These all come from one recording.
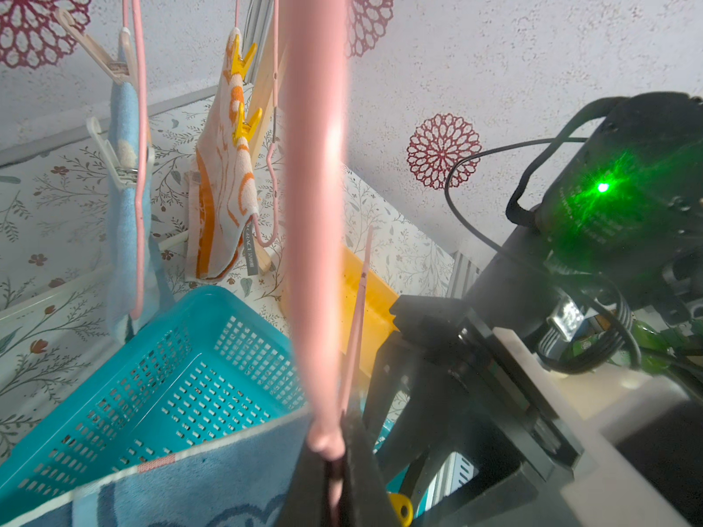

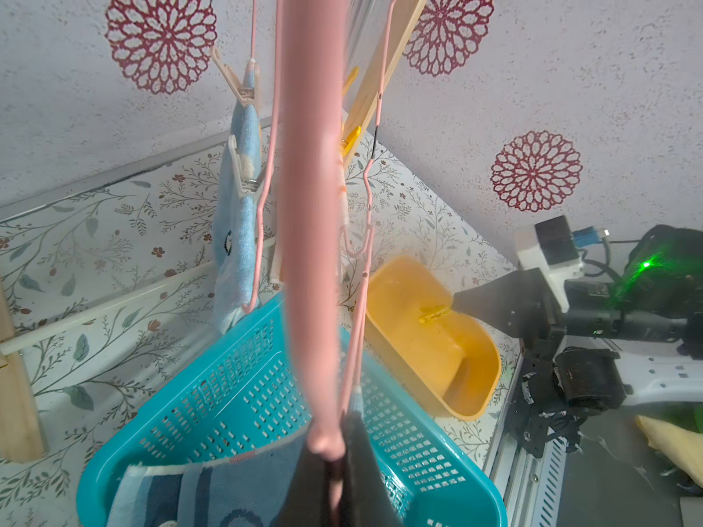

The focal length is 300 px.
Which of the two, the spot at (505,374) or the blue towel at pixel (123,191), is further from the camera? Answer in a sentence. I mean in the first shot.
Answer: Checking the spot at (505,374) against the blue towel at pixel (123,191), the farther from the camera turns out to be the blue towel at pixel (123,191).
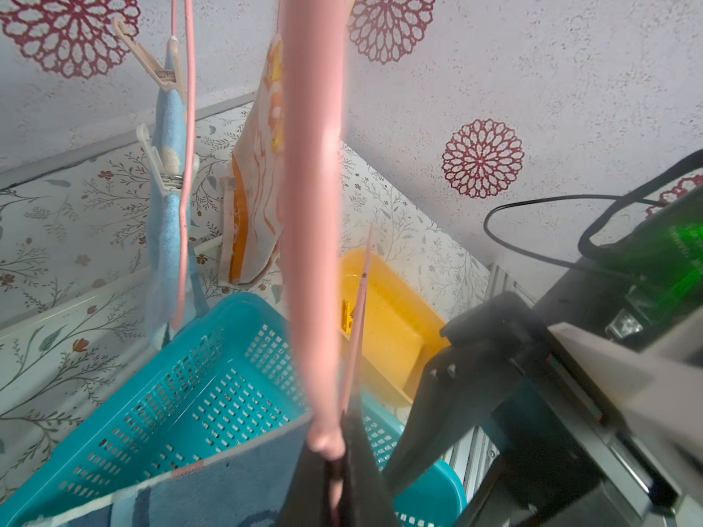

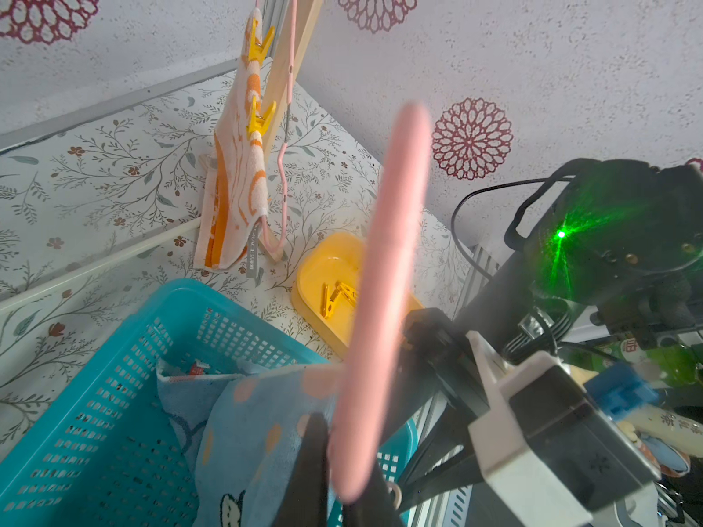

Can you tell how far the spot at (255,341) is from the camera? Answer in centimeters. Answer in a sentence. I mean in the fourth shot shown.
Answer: Measured from the camera, the spot at (255,341) is 34.6 cm away.
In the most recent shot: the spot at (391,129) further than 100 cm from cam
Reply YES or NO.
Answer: NO
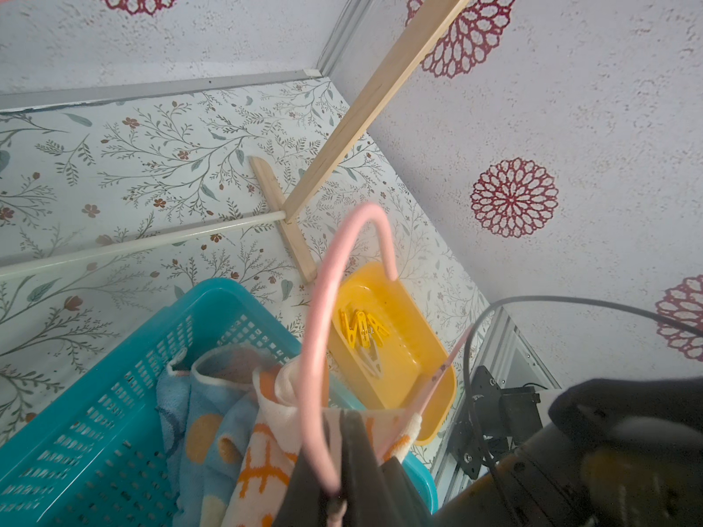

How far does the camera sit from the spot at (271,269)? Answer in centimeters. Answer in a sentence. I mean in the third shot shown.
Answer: In camera coordinates, the spot at (271,269) has a depth of 47.5 cm.
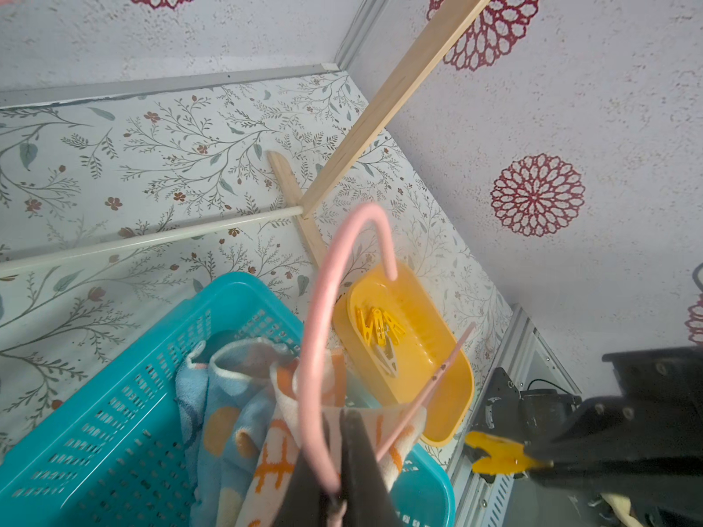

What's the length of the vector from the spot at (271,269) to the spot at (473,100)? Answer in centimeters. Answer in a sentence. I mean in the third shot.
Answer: The real-world distance between the spot at (271,269) and the spot at (473,100) is approximately 54.1 cm.
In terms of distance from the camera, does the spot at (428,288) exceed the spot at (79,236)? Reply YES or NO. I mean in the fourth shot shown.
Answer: YES
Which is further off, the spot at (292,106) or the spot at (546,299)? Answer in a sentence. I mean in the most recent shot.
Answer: Between the spot at (292,106) and the spot at (546,299), the object deeper in the scene is the spot at (546,299).
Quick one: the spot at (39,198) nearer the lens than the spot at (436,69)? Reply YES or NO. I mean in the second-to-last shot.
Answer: YES
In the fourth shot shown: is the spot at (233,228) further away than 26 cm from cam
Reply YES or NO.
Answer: YES
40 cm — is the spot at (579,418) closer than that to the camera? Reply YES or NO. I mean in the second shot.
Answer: NO
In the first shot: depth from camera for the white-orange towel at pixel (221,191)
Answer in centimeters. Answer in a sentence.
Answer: From the lens, the white-orange towel at pixel (221,191) is about 39.9 cm away.
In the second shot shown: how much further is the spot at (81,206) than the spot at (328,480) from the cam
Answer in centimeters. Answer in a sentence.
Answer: The extra depth of the spot at (81,206) over the spot at (328,480) is 35.5 cm.
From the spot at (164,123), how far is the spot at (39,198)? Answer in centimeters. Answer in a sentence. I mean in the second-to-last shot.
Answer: In the real scene, the spot at (164,123) and the spot at (39,198) are separated by 18.4 cm, point to point.
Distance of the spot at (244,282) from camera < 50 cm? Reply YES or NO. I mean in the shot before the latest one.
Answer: YES
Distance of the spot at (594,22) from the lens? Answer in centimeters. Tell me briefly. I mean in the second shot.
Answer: The spot at (594,22) sits 50.8 cm from the camera.
